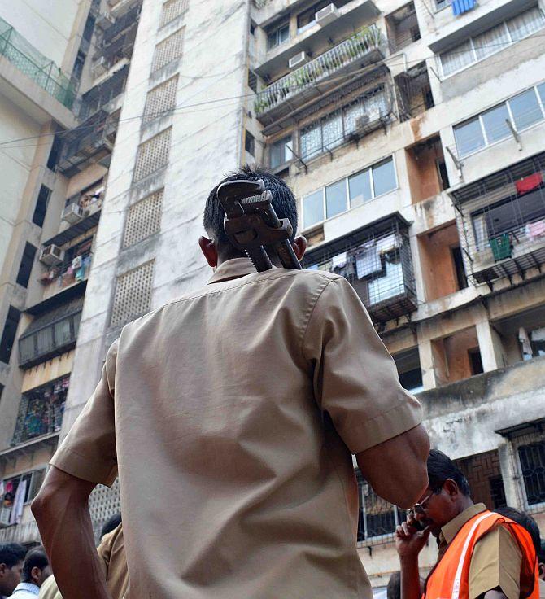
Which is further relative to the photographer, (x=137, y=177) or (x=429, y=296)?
(x=137, y=177)

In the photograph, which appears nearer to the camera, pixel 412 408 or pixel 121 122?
pixel 412 408

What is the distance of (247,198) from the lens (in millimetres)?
1452

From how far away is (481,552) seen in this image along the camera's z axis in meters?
2.61

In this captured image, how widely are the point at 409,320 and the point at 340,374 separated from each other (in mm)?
14484

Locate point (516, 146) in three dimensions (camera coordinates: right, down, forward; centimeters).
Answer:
(546, -342, 1570)

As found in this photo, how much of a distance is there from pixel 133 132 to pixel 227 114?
4.79m

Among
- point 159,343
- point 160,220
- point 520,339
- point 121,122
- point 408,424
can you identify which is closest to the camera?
point 408,424

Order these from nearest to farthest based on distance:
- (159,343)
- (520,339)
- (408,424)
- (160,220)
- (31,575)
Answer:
(408,424), (159,343), (31,575), (520,339), (160,220)

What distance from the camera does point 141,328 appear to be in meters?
1.67

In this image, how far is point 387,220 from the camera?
1641 cm

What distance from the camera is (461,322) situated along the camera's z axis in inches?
583

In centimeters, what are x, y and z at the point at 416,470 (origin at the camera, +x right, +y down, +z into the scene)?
(28, 33, 136)

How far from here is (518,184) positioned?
14828 millimetres

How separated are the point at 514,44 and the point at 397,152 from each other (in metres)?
3.78

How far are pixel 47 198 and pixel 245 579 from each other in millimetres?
29901

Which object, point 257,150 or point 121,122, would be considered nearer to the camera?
point 257,150

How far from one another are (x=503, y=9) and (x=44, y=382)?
1808cm

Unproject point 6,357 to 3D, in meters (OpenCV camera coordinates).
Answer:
(-9.51, 2.08, 25.11)

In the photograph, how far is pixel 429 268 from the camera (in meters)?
16.5

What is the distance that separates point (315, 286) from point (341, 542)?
1.67ft

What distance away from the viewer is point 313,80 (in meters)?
21.7

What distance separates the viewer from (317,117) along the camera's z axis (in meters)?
21.5
